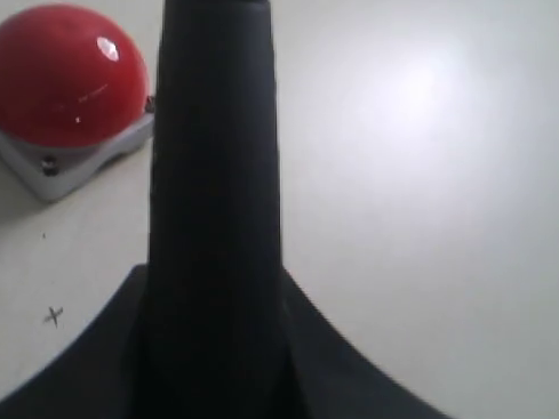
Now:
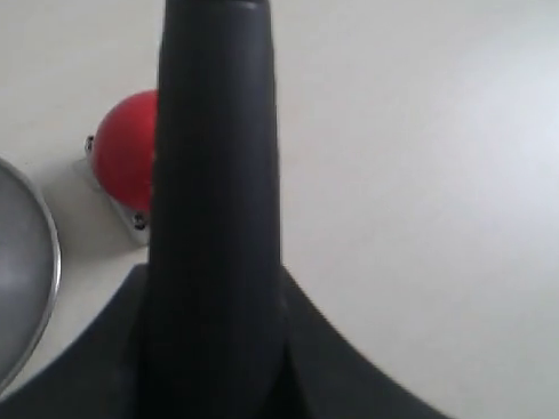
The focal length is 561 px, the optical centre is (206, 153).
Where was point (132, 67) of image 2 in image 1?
out of view
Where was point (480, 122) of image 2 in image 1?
[370, 59]
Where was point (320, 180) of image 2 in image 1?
hidden
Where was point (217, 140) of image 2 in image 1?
moved
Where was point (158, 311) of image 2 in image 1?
on the gripper
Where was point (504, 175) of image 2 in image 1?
[403, 103]
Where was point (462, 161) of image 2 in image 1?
[365, 93]
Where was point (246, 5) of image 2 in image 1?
moved
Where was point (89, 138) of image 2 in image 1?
out of view
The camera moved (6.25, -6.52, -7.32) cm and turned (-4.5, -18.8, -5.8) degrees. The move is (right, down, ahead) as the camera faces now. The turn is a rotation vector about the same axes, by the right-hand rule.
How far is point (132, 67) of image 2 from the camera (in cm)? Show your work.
Match in image 1: out of view, so can't triangulate
Depth ≈ 47.1 cm
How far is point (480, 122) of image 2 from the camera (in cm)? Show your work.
Match in image 1: (370, 59)
Lens distortion: small
With the camera's turn undone = (370, 59) rotated by (4.5, 18.8, 5.8) degrees = (619, 23)
Parallax in x = 619 - 480 = 139 px
Pixels from centre = 619 - 206 = 413 px
Depth = (focal length × move right - pixels from centre × move ahead) / parallax = (561 × 6.25 - 413 × (-7.32)) / 139 = (3506.25 - (-3023.16)) / 139 = 6529.41 / 139 = 47.0 cm
